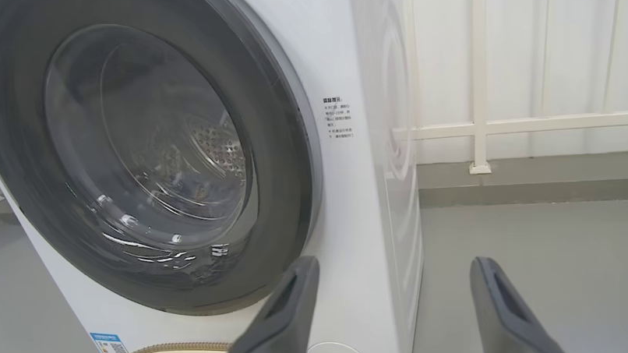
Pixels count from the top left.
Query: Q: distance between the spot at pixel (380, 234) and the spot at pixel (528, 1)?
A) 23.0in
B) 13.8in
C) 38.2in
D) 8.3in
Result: C) 38.2in
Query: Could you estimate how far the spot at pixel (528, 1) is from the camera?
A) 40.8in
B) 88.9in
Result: A) 40.8in
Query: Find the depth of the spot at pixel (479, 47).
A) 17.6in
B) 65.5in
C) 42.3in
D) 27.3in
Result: C) 42.3in
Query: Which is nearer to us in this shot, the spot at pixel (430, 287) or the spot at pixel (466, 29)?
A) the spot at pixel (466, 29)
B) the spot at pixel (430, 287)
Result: B) the spot at pixel (430, 287)
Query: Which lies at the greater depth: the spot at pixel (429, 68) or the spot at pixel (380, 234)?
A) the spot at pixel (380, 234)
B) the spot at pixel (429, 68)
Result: B) the spot at pixel (429, 68)
